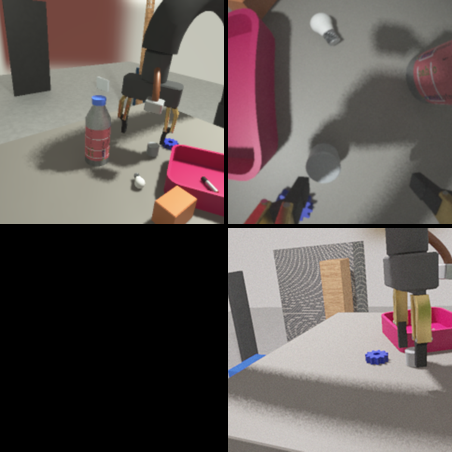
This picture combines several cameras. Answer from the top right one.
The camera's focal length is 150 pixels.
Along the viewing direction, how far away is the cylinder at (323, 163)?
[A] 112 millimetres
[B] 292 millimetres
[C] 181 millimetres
A
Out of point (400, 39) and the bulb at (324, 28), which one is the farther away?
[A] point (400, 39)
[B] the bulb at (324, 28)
A
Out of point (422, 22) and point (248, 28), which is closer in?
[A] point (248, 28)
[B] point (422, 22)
A
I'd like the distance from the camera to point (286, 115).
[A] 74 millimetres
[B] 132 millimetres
B
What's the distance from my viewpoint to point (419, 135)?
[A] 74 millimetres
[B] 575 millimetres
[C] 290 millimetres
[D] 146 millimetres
D
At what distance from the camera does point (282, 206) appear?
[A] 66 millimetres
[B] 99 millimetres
A
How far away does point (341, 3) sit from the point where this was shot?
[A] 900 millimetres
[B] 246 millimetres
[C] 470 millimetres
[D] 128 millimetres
D
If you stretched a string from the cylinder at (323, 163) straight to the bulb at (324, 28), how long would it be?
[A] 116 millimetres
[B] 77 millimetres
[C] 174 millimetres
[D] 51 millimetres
A
